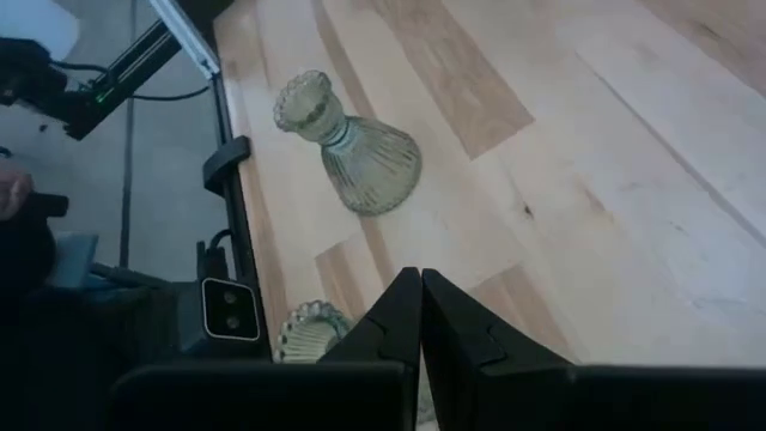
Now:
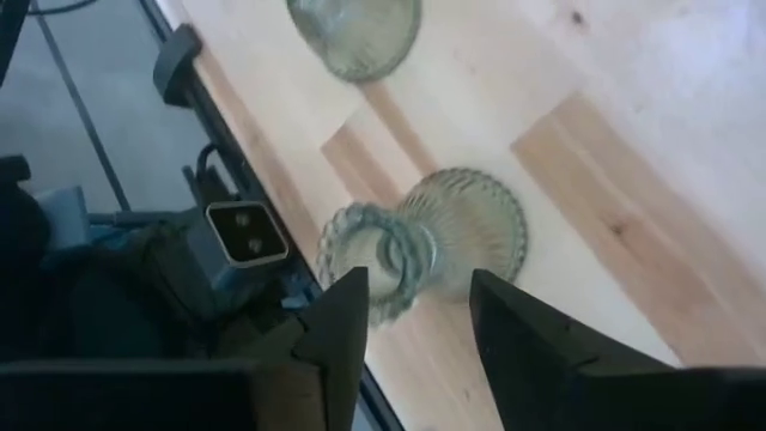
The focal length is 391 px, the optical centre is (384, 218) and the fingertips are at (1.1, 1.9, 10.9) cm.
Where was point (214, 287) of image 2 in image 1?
[183, 350]
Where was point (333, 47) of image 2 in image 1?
[346, 184]
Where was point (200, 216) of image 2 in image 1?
[195, 285]
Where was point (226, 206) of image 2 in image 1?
[221, 282]
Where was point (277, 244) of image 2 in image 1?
[251, 328]
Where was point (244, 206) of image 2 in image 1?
[236, 286]
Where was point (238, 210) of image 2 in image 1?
[230, 288]
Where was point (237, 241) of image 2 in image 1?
[218, 315]
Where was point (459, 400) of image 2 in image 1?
out of view
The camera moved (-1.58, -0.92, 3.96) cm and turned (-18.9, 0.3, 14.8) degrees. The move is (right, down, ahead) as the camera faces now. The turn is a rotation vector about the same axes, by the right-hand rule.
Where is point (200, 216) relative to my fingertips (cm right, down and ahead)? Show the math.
Match in image 1: (195, 285)
Lens distortion: small, but the parallax is too slight for a reliable depth
Depth ≈ 22.2 cm
Right of the camera = (x - centre x) · depth / focal length = (200 - 384) · 22.2 / 391 = -10.4 cm
Down from the camera = (y - centre y) · depth / focal length = (216 - 218) · 22.2 / 391 = -0.1 cm
Offset = (right, down, depth) - fingertips = (-10.4, -0.1, 22.2) - (1.1, 1.9, 10.9) = (-11.5, -2.0, 11.3) cm
Is that point where the fingertips would close? no
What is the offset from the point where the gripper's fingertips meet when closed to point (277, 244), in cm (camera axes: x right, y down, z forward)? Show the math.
Match in image 1: (251, 328)
Lens distortion: small
Corrected for the turn = (251, 328) rotated by (18.9, -0.3, -14.8) degrees = (270, 227)
Parallax in y = 227 - 244 = -17 px
Pixels from centre = 227 - 218 = 9 px
Depth = (focal length · move down - pixels from centre · move ahead) / parallax = (391 · (-0.92) - 9 · 3.96) / (-17) = (-359.72 - 35.64) / (-17) = -395.36 / (-17) = 23.3 cm
Right of the camera = (x - centre x) · depth / focal length = (277 - 384) · 23.3 / 391 = -6.4 cm
Down from the camera = (y - centre y) · depth / focal length = (244 - 218) · 23.3 / 391 = 1.5 cm
Offset = (right, down, depth) - fingertips = (-6.4, 1.5, 23.3) - (1.1, 1.9, 10.9) = (-7.5, -0.4, 12.4) cm
Is that point where the fingertips would close? no
